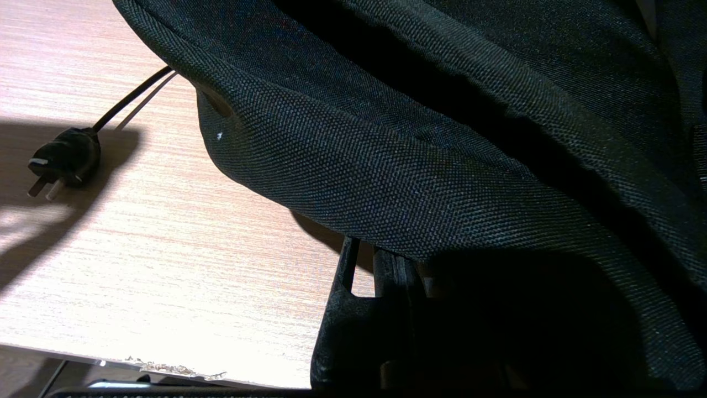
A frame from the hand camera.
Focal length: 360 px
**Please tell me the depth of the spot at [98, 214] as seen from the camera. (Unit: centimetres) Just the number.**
23.4

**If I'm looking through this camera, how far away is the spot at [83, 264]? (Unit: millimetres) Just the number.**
218

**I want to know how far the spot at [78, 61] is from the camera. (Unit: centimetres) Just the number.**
30.1

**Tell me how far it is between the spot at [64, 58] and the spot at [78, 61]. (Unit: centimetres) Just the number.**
1.3

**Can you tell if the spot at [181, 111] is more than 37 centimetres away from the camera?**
no

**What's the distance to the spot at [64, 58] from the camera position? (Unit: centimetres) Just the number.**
30.1

